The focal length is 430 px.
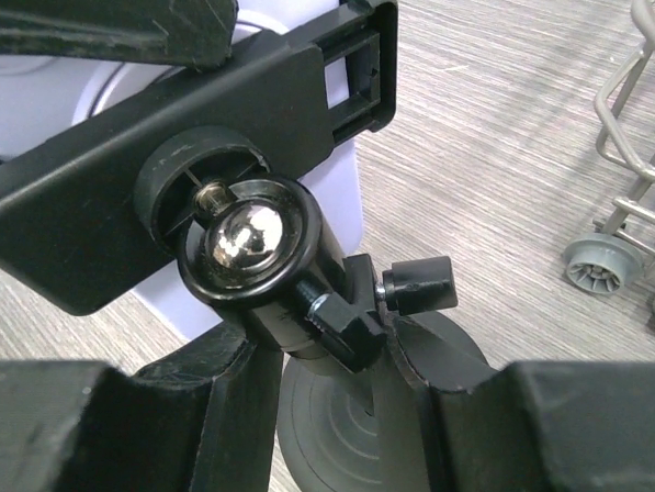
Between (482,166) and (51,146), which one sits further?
(482,166)

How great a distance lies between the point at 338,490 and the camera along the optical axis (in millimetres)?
204

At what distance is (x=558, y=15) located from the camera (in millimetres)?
332

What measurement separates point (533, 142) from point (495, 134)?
0.082ft

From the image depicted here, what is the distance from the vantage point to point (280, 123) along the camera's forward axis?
0.289ft

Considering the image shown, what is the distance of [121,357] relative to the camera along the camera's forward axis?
26.5cm

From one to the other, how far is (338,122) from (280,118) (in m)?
0.021

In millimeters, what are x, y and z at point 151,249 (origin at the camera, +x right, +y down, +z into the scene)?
(-35, 1, 86)

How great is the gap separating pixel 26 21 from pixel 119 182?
1.00 inches

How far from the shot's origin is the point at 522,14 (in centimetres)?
34.1

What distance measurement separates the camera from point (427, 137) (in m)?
0.300

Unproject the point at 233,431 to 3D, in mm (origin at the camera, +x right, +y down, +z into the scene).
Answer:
(-17, 33, 76)

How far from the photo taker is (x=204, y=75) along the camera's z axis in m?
0.078

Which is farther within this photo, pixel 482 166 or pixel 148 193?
pixel 482 166

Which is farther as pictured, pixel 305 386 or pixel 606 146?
pixel 606 146

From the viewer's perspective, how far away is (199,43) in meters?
0.073

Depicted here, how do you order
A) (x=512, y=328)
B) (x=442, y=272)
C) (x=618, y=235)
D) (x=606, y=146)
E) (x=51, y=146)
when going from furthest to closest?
(x=606, y=146), (x=512, y=328), (x=618, y=235), (x=442, y=272), (x=51, y=146)

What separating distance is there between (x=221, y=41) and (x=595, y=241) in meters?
0.204

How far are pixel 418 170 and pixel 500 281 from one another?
0.092 metres

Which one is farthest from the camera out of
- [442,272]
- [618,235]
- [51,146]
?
[618,235]

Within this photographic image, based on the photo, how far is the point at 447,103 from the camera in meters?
0.311

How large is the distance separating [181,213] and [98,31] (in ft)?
0.101

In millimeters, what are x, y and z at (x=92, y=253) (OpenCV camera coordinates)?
(-43, 1, 78)
